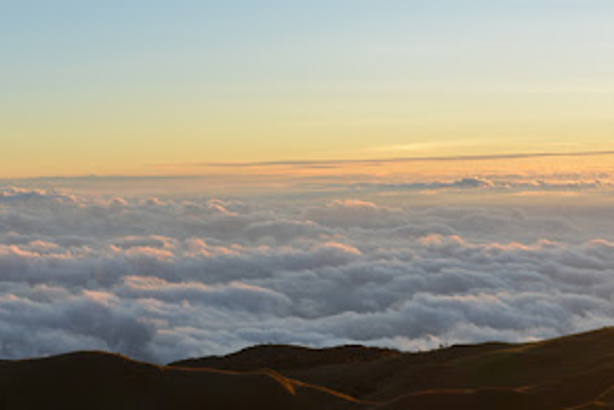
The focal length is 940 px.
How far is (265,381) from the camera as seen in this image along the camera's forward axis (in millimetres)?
71291

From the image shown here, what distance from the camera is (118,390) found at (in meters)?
72.3

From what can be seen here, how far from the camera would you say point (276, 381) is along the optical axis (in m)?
71.6

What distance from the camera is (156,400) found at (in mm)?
70866

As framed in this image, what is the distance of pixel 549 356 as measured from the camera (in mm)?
78920

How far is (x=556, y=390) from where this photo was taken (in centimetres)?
6050

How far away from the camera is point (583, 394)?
59794 millimetres

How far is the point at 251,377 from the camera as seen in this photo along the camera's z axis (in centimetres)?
7248
